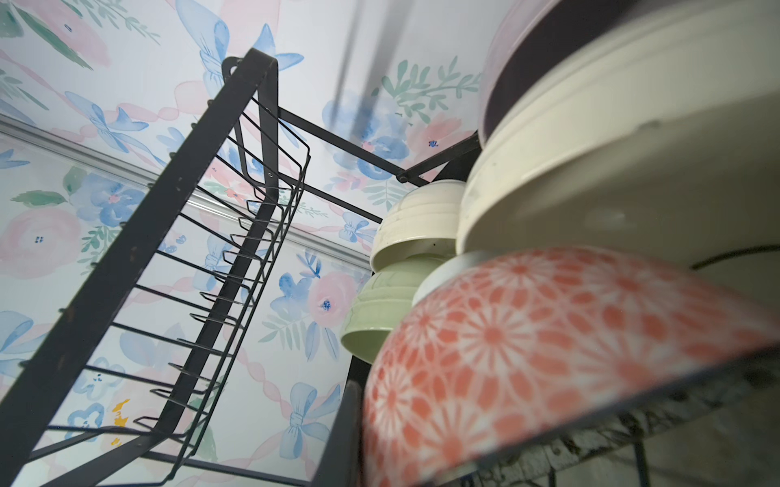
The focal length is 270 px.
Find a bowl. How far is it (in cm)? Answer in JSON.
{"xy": [418, 227], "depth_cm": 17.0}
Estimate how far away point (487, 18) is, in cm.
23.9
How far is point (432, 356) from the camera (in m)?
0.063
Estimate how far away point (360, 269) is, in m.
0.764
